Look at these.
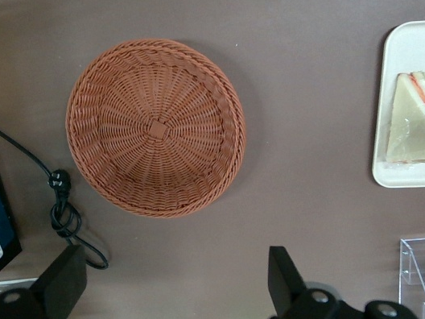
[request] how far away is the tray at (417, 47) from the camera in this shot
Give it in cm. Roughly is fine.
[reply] 48
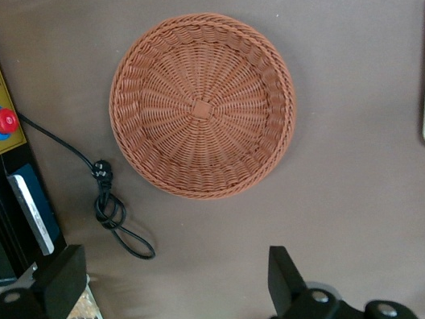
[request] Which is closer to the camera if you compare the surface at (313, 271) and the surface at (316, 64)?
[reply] surface at (316, 64)
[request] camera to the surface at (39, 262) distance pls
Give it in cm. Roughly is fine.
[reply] 54
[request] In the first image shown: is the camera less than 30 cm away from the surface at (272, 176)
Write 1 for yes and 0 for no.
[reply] 0
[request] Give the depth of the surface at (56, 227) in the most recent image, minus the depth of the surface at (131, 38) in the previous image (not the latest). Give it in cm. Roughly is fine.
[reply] 9
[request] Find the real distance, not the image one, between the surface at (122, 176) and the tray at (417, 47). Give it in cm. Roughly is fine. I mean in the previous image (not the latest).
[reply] 52
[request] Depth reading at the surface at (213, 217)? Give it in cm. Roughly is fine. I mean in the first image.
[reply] 60
